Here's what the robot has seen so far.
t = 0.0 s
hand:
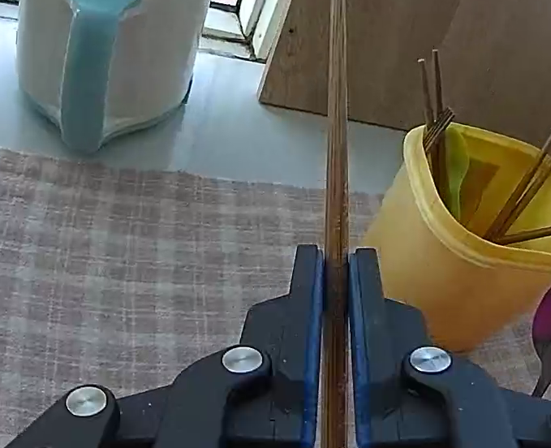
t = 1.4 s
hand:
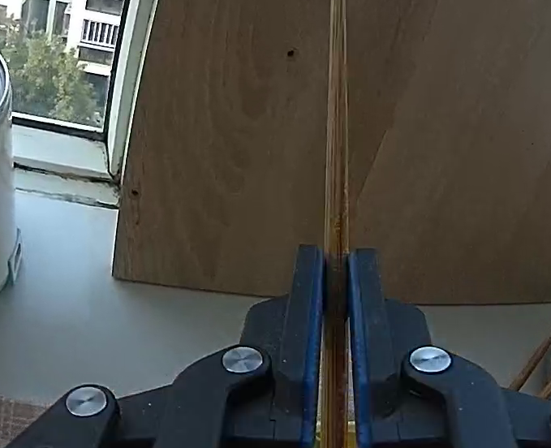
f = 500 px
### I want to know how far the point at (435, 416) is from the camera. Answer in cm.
7.4cm

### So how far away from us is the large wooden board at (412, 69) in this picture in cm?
32.1cm

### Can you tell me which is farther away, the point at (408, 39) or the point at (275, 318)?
the point at (408, 39)

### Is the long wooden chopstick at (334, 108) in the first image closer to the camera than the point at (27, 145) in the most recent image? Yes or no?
yes

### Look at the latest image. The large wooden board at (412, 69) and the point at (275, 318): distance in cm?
27.0cm

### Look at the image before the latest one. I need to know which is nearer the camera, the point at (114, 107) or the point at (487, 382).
the point at (487, 382)

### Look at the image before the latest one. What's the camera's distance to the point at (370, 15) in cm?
46.0cm

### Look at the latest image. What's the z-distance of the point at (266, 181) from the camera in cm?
35.6cm

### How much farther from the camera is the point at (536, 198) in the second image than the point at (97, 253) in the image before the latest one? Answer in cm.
7.7cm

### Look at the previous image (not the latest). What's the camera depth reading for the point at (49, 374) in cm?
27.7cm

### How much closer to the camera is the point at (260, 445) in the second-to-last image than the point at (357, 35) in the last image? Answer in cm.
22.7cm

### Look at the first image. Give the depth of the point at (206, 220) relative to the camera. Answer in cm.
39.1cm

